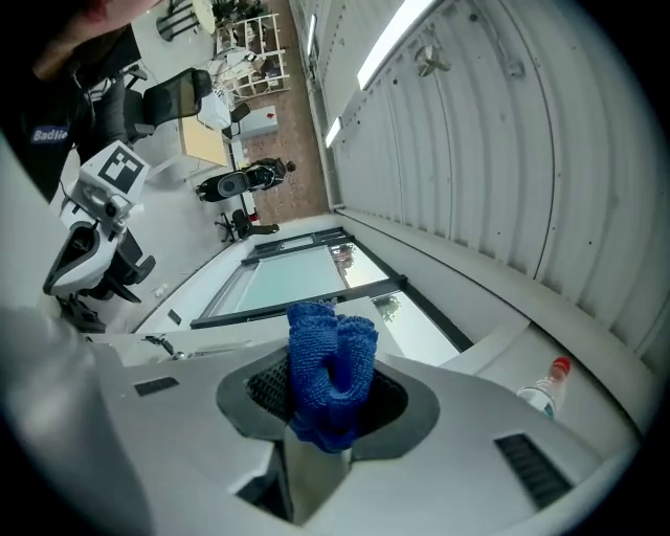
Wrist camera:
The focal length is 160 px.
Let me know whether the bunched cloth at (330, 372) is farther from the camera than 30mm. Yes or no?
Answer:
yes
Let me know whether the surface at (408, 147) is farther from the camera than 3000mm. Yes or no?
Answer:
no
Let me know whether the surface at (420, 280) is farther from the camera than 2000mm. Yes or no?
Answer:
no
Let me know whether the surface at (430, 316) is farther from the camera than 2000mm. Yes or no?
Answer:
no
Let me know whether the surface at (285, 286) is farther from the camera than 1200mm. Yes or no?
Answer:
yes
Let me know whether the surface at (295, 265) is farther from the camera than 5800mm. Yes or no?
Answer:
no
